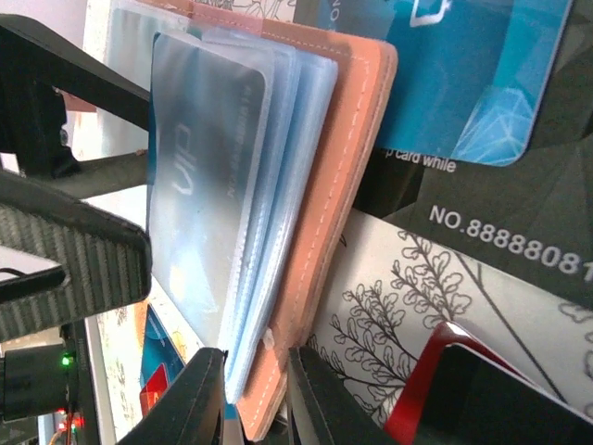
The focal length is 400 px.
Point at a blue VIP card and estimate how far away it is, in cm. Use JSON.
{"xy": [208, 83], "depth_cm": 9.9}
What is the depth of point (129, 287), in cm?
7.5
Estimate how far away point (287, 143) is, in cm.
8.3
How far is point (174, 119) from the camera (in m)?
0.12
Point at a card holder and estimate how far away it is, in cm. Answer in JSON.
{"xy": [364, 56], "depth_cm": 7.1}
